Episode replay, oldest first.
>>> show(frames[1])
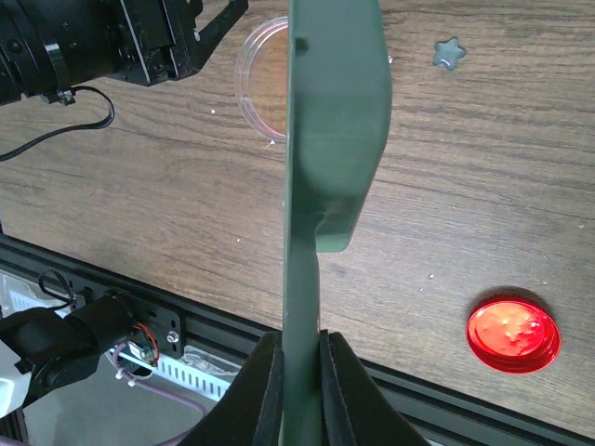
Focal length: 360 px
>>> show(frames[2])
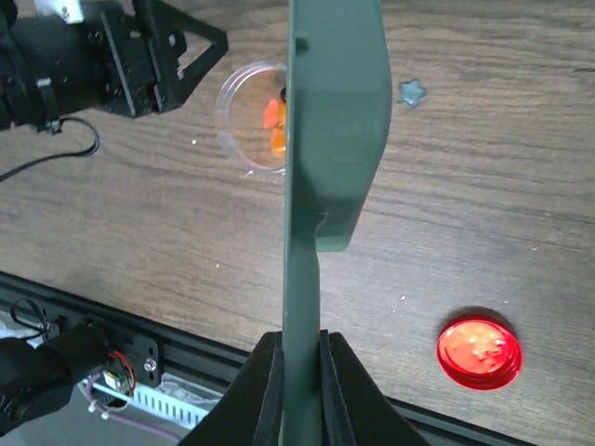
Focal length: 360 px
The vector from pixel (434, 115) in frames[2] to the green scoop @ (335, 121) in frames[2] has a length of 0.233 meters.
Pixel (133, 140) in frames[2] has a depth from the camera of 0.389 meters.
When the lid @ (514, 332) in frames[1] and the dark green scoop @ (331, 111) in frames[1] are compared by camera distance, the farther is the lid.
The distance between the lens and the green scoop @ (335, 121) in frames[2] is 0.082 meters.
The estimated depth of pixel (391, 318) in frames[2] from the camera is 0.330 meters.
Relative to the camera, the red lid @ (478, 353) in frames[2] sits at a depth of 0.308 meters.
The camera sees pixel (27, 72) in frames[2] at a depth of 0.196 meters.
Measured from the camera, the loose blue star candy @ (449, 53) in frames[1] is 0.256 meters away.
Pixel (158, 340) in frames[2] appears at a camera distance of 0.430 meters.
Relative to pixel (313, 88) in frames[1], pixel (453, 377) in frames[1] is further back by 0.244 meters.
